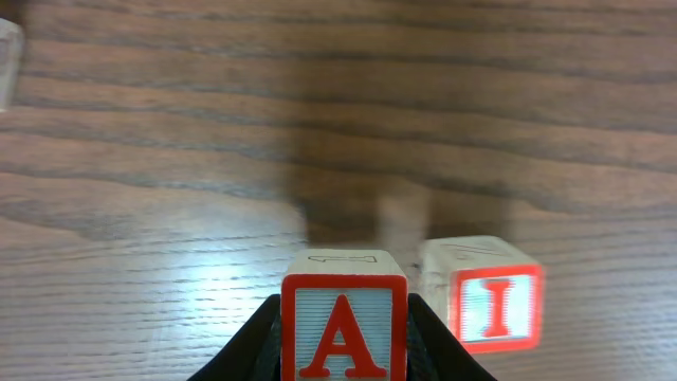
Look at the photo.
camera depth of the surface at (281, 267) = 13.4 centimetres
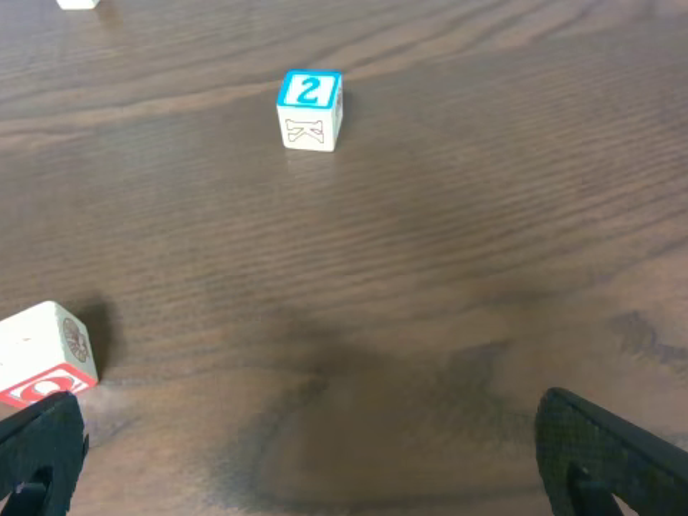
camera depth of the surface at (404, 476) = 17.3 centimetres
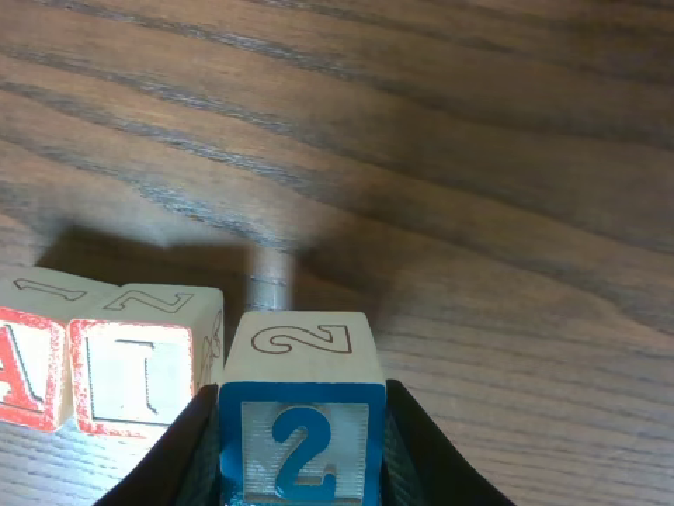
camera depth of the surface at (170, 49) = 11.6 centimetres
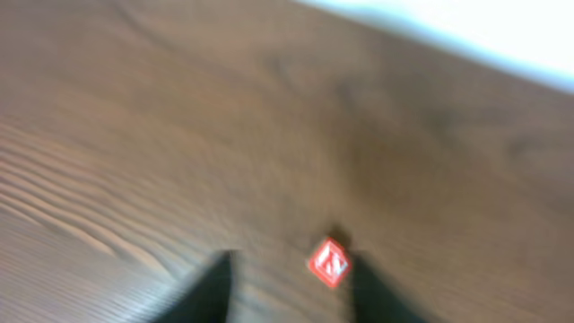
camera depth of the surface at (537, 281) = 29.3 centimetres
